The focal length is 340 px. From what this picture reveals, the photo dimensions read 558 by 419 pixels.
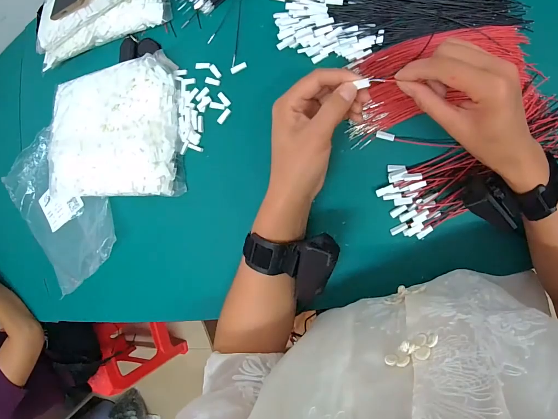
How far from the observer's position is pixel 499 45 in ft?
0.946

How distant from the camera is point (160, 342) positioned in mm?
1187

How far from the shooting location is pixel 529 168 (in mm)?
213

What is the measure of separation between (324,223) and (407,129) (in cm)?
13.9

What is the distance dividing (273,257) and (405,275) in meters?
0.153

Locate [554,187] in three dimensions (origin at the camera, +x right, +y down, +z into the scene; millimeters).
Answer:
(228, -19, 213)

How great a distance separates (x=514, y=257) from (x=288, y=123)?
0.280 m

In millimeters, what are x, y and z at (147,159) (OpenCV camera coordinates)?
(-159, -58, 380)

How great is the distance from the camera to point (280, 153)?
0.953 feet

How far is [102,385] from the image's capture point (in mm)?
891

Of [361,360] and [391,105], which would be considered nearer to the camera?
[361,360]

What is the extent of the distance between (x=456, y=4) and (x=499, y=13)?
0.185 ft

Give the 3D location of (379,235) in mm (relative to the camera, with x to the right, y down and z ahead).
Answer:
(108, 28, 355)

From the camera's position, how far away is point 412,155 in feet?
1.095

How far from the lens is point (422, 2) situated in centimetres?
30.0

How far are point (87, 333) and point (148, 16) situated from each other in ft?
2.828

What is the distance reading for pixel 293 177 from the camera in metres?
0.289

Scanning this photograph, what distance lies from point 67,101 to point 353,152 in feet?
1.287

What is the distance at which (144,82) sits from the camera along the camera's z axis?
0.382m
